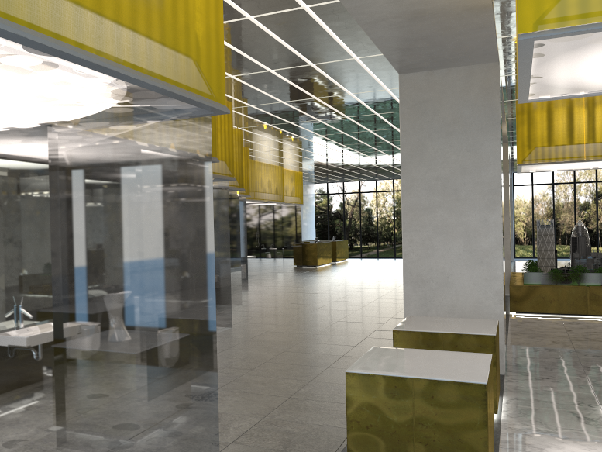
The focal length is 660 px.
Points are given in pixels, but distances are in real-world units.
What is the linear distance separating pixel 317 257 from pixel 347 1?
34.5m

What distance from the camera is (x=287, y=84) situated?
15.7m

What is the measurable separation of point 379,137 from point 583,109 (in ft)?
27.0

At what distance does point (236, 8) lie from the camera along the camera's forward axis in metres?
10.1

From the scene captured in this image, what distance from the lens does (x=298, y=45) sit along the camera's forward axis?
12375 mm

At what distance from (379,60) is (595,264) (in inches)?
436

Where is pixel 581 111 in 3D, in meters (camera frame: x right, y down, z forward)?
(7.05, -2.97, 19.66)

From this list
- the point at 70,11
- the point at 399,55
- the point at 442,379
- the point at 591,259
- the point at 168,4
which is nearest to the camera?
the point at 70,11

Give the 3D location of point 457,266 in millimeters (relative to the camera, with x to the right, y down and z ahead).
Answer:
(2650, 719, 12730)

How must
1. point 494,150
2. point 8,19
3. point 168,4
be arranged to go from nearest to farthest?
point 8,19, point 168,4, point 494,150

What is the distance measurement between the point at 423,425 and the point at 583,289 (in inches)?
570

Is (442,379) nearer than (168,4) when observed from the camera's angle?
No

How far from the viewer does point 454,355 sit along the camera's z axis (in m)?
8.04

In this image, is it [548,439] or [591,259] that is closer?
[548,439]

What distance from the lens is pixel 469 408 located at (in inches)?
266

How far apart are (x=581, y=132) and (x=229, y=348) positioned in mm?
11264

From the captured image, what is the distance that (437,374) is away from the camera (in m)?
7.00

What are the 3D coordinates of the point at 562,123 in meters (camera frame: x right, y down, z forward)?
(6.64, -2.68, 19.77)

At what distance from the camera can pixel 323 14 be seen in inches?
421

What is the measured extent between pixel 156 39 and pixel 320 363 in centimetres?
876

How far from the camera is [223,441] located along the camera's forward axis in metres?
8.15

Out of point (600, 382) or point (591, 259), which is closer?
point (600, 382)

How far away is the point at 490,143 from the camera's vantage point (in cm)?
1258
